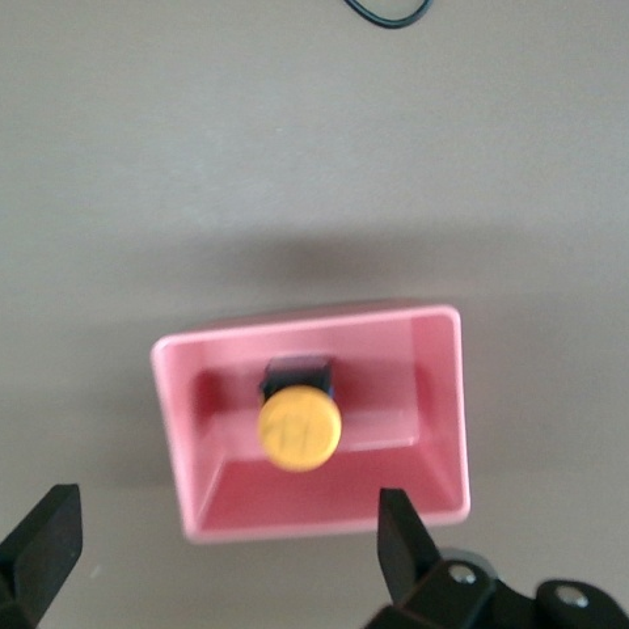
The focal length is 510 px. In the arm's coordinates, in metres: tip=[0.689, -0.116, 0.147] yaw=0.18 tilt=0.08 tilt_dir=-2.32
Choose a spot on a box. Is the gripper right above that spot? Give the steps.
Box: at (442, 405)
Going straight down, the gripper lands at: (258, 397)
Offset right in the picture ≈ 0.100 m
Offset up in the picture ≈ -0.009 m
Picture right, in the arm's axes = (cos(yaw), sin(yaw)) = (cos(0.18), sin(0.18)) = (0.984, 0.179)
Picture up, in the arm's axes = (-sin(yaw), cos(yaw)) = (-0.179, 0.984)
Move = offset right × picture right + offset up × picture up = 0.100 × (0.984, 0.179) + (-0.009) × (-0.179, 0.984) = (0.100, 0.009) m
Target = tip + move = (0.689, -0.116) + (0.100, 0.009) = (0.789, -0.107) m
Distance to move = √(0.100² + 0.009²) = 0.100 m
Lined up (within 0.02 m)? 0.100 ≥ 0.02, so no
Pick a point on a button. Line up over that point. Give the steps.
Button: at (298, 425)
Going straight down, the gripper lands at: (258, 397)
Offset right in the picture ≈ 0.021 m
Offset up in the picture ≈ -0.004 m
Picture right, in the arm's axes = (cos(yaw), sin(yaw)) = (cos(0.18), sin(0.18)) = (0.984, 0.179)
Picture up, in the arm's axes = (-sin(yaw), cos(yaw)) = (-0.179, 0.984)
Move = offset right × picture right + offset up × picture up = 0.021 × (0.984, 0.179) + (-0.004) × (-0.179, 0.984) = (0.021, 0.000) m
Target = tip + move = (0.689, -0.116) + (0.021, 0.000) = (0.710, -0.116) m
Distance to move = √(0.021² + 0.000²) = 0.021 m
Lined up before the move (within 0.02 m)? 0.021 ≥ 0.02, so no
